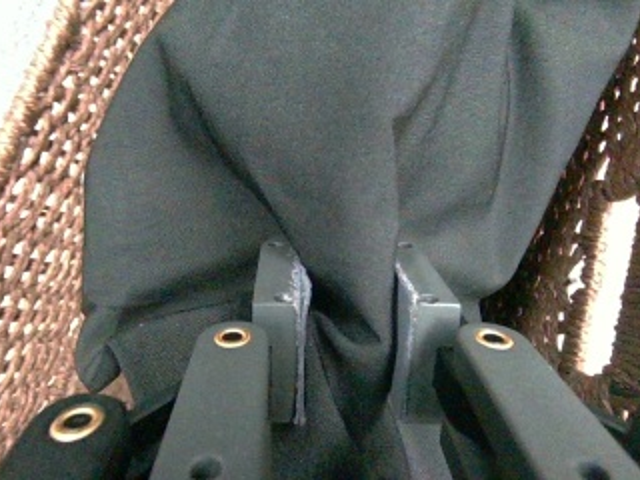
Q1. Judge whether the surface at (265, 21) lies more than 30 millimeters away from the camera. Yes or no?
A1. Yes.

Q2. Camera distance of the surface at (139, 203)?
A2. 10.4 centimeters.

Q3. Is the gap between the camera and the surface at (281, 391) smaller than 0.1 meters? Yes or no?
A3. Yes.

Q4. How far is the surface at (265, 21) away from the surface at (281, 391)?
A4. 6.8 centimeters.

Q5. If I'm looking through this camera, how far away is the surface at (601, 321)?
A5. 18.3 centimeters.

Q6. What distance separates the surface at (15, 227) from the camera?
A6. 18.6 centimeters.

